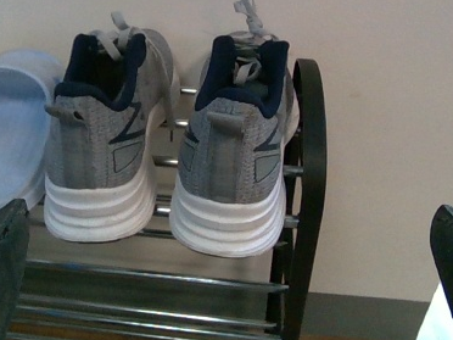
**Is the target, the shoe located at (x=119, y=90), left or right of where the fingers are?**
Left, judging by the image.

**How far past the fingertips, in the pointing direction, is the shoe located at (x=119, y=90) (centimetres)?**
26.0 centimeters.

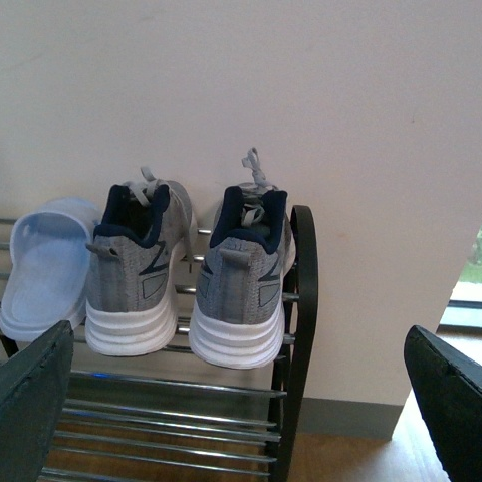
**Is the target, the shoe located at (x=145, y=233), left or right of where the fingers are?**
Left, judging by the image.

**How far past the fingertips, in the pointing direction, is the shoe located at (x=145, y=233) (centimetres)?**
23.9 centimeters.

